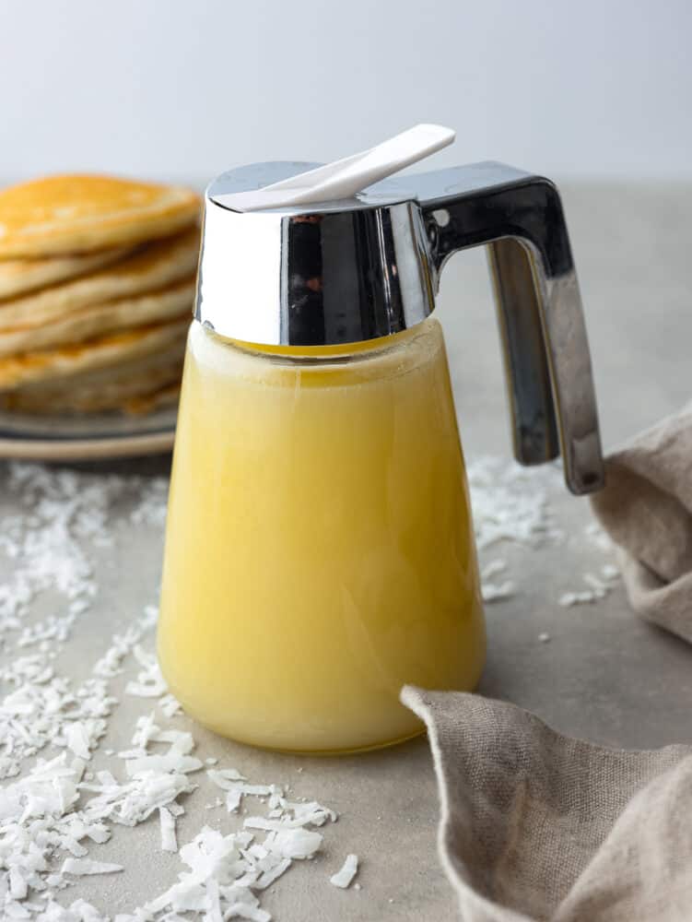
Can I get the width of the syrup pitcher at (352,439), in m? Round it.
0.10 m or so.
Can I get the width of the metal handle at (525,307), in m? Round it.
0.02 m or so.
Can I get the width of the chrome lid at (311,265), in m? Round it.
0.05 m or so.
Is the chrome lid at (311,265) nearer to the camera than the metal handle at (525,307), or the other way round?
Pretty sure it's the chrome lid.
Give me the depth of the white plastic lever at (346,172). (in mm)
I'd say 415 mm.
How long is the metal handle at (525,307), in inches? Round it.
Maybe 3 in.
